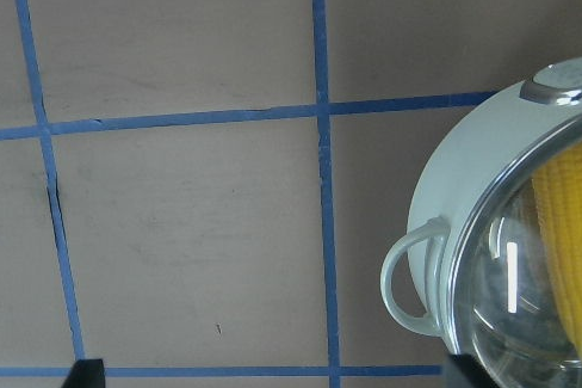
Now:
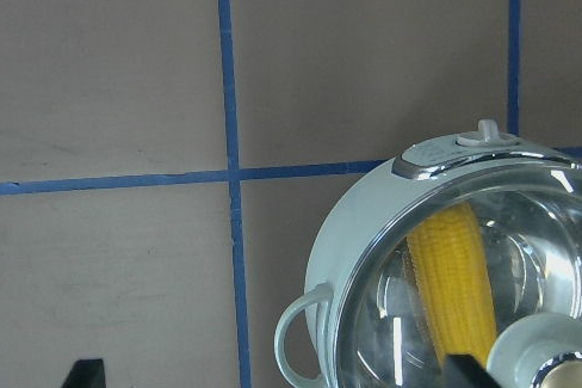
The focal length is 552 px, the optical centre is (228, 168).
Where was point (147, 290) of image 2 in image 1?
[231, 229]
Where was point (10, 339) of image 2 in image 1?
[97, 275]
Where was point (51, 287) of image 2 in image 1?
[136, 224]
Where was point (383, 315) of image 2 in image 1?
[495, 257]
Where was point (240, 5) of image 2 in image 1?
out of view
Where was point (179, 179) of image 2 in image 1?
[265, 114]
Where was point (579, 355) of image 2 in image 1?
out of view
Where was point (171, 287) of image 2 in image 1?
[256, 226]
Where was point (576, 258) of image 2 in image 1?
out of view
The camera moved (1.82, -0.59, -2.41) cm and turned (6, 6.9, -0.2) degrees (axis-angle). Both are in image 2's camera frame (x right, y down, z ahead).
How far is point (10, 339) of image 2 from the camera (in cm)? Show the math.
Match in image 1: (97, 275)
Lens distortion: small
With the camera's turn undone = (97, 275) rotated by (-6, -6.9, 0.2) degrees = (19, 341)
Disparity in x = 19 − 10 = 9 px, too small to triangulate
Depth ≈ 50.0 cm
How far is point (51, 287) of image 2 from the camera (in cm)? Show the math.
Match in image 1: (136, 224)
Lens distortion: small
With the camera's turn undone = (136, 224) rotated by (-6, -6.9, 0.2) degrees = (63, 285)
Disparity in x = 63 − 51 = 12 px
Pixels from centre = 63 − 228 = -165 px
Depth = (focal length × move right − pixels from centre × move ahead) / disparity = (552 × 1.82 − (-165) × (-2.41)) / 12 = (1004.64 − 397.65) / 12 = 606.99 / 12 = 50.6 cm
